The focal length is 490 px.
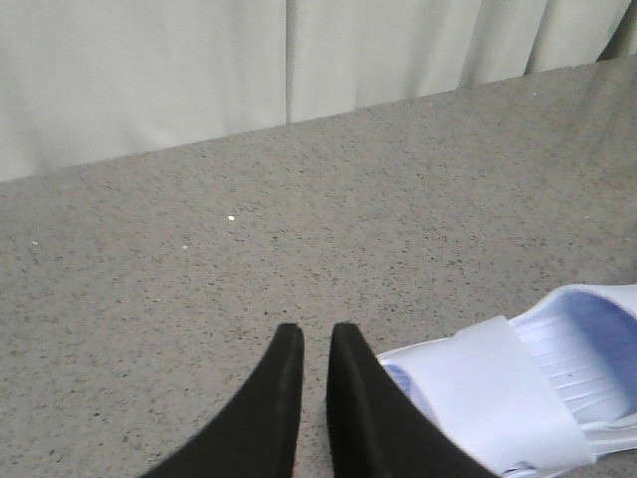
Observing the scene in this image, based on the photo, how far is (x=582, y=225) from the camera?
1.608 ft

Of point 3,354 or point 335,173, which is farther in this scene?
point 335,173

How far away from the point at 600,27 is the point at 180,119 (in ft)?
2.11

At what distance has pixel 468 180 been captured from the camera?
52.4cm

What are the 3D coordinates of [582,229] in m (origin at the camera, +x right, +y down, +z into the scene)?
(0.258, 0.010, 0.485)

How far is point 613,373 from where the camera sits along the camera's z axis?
31.2cm

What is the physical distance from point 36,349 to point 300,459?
7.41 inches

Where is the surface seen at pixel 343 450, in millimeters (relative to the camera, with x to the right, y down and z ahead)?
(4, 40, 86)

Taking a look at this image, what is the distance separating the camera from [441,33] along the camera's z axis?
1.945 ft

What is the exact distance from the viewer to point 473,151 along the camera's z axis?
0.56 metres

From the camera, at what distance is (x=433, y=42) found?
0.60 metres

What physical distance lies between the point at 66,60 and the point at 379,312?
329mm

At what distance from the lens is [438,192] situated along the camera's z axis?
50.2 centimetres

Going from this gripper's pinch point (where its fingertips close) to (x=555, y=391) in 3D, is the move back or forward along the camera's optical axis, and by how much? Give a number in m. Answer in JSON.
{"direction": "forward", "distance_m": 0.163}

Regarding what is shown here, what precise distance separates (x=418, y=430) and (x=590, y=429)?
258 millimetres

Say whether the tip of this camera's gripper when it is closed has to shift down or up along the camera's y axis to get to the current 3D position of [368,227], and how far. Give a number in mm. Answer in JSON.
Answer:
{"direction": "up", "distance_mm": 25}

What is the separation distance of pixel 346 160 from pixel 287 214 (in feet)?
0.36

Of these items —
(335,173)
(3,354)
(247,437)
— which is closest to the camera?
(247,437)

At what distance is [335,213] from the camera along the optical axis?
18.17 inches

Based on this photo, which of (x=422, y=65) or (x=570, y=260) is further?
(x=422, y=65)

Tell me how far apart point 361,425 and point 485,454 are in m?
0.23

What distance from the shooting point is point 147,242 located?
1.339 ft

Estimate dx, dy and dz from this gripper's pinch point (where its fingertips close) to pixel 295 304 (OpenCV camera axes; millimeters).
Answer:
(-18, 33, 263)

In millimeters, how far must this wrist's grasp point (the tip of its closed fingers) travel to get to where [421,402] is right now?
190

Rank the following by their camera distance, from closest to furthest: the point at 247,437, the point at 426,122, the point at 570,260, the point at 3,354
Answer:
the point at 247,437, the point at 3,354, the point at 570,260, the point at 426,122

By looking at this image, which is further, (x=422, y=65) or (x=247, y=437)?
(x=422, y=65)

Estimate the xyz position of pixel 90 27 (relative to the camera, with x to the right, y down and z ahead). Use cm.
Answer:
(-18.6, -15.6, 40.2)
